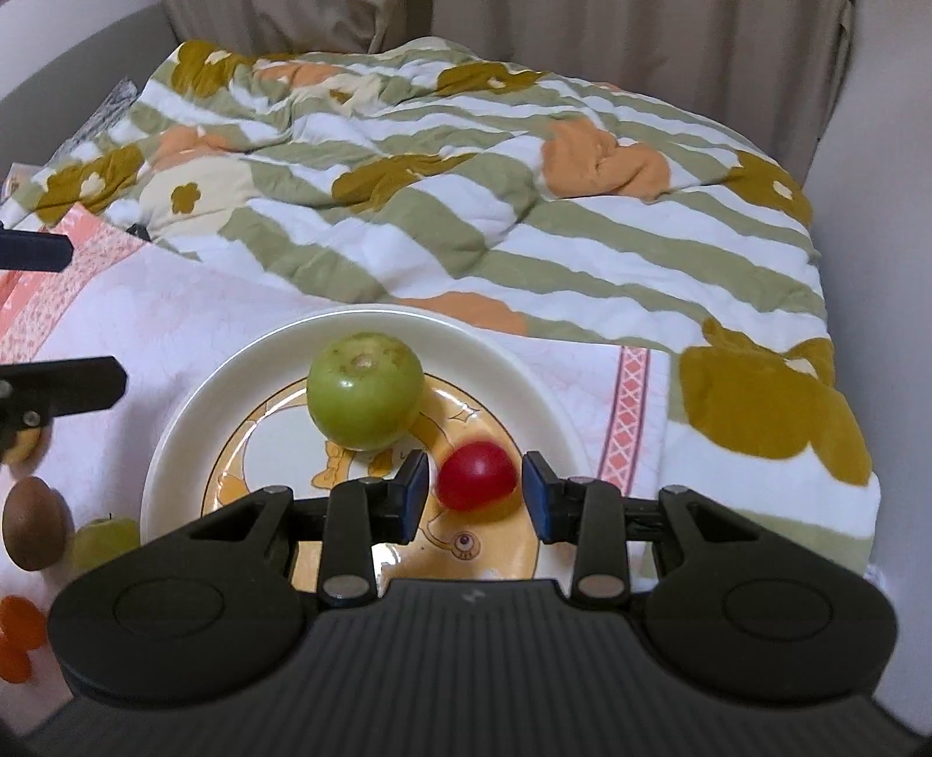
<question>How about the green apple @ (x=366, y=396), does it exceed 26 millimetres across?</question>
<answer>yes</answer>
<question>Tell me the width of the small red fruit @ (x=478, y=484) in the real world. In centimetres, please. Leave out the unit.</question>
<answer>3.4</answer>
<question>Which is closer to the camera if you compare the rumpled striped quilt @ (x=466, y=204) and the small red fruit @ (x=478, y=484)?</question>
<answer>small red fruit</answer>
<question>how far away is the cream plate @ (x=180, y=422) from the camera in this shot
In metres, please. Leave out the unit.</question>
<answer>0.176</answer>
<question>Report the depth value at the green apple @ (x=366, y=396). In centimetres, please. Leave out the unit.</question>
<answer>16.7</answer>
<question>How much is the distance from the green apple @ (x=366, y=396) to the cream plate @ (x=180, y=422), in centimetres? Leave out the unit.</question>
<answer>10.3</answer>
